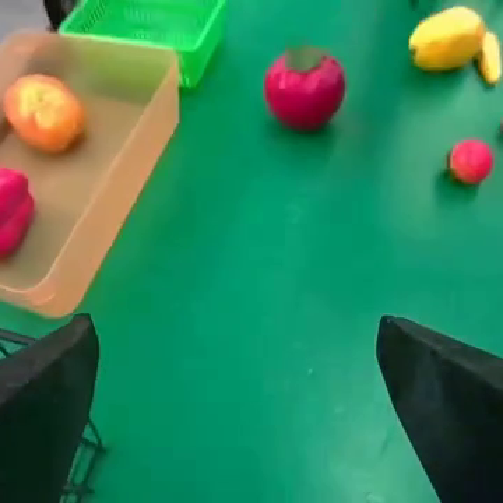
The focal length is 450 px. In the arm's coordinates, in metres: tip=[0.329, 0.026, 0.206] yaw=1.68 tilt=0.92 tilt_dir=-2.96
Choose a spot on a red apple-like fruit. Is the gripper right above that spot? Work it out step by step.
Red apple-like fruit: pixel (303, 85)
Spot straight below the gripper: (249, 463)
Offset right in the image: about 0.064 m
Offset up in the image: about 0.278 m
Image right, in the arm's axes = (cos(yaw), sin(yaw)) = (cos(1.68), sin(1.68)) = (-0.109, 0.994)
Image up, in the arm's axes = (-sin(yaw), cos(yaw)) = (-0.994, -0.109)
Move = offset right * image right + offset up * image up = 0.064 * (-0.109, 0.994) + 0.278 * (-0.994, -0.109) = (-0.283, 0.033) m
Goal = tip + move = (0.329, 0.026) + (-0.283, 0.033) = (0.046, 0.059) m
Distance to move = sqrt((-0.283)^2 + 0.033^2) = 0.285 m
Lined up (within 0.02 m)? 0.285 >= 0.02, so no
